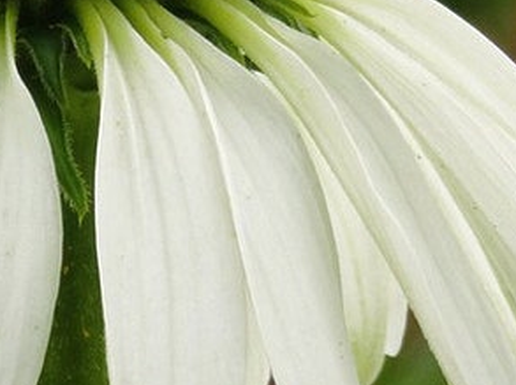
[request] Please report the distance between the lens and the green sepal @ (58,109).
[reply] roughly 17.0 cm
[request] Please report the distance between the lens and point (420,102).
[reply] roughly 16.6 cm
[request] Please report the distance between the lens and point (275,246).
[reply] roughly 15.3 cm
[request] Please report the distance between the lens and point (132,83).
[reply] roughly 16.4 cm
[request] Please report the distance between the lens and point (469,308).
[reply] roughly 15.4 cm
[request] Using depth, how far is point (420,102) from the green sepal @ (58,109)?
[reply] roughly 2.0 cm
